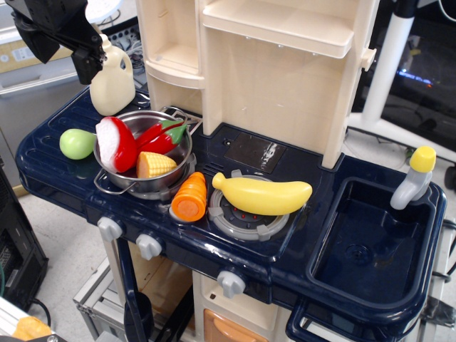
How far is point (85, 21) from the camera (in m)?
0.395
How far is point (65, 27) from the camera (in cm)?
39.0
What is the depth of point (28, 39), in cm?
41.8
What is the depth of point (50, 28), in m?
0.383
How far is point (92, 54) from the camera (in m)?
0.402
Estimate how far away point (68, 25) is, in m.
0.391
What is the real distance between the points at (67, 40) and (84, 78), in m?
0.038
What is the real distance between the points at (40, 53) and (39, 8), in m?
0.082
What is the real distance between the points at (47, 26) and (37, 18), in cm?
1.0
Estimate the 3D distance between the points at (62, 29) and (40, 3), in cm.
3.3
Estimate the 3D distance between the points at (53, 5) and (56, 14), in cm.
1.1
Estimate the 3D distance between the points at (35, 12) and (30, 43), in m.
0.057
